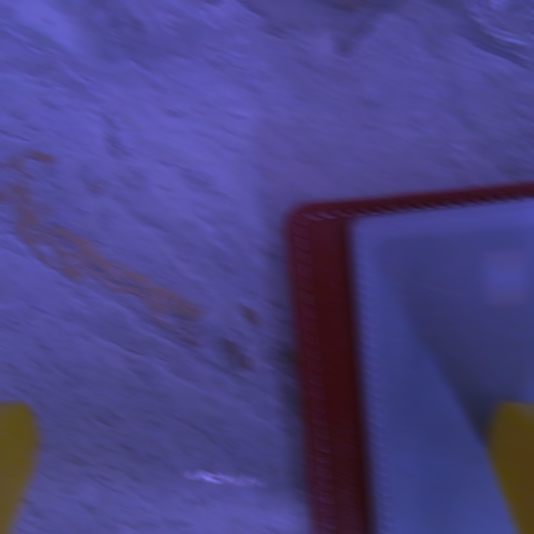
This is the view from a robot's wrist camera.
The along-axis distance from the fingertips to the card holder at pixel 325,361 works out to 1.3 cm.
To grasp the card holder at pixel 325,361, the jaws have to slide right.
